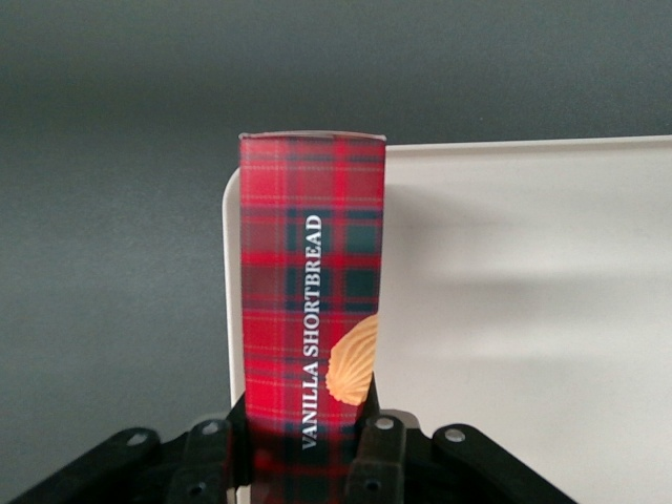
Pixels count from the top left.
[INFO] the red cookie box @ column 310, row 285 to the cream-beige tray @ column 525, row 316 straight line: 18.7 cm
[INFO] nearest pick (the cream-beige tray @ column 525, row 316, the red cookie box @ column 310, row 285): the red cookie box
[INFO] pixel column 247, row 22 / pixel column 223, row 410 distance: 24.4 cm
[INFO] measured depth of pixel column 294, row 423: 12.0 cm
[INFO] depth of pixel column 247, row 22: 25.0 cm
